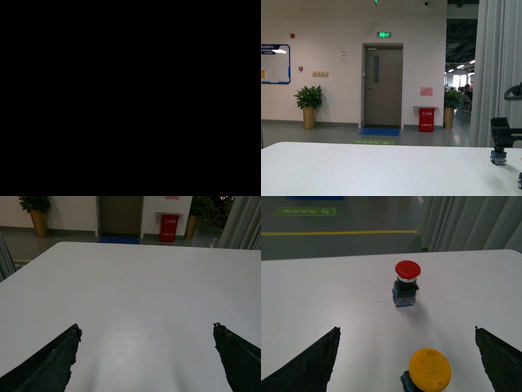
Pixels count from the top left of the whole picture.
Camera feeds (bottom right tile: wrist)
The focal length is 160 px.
**Find the depth of the red-capped switch @ (x=407, y=283). In cm, please. A rough figure will do. Leave out the unit.**
24

**what is distance of the point at (x=363, y=359) to the camera
In cm, please. A rough figure will do. Leave out the unit.**
22

**From where this photo was taken, how far away is the white table @ (x=322, y=298) in cm? A rough figure will do. Leave out the unit.**
29

**Judging from the image, how far is the yellow button @ (x=429, y=369) from the red-capped switch @ (x=407, y=283) in cm? A rough figure will do. Leave out the unit.**
13

**What's the range from the camera to the yellow button @ (x=429, y=369) in cm? A rough figure will do. Leave out the unit.**
14

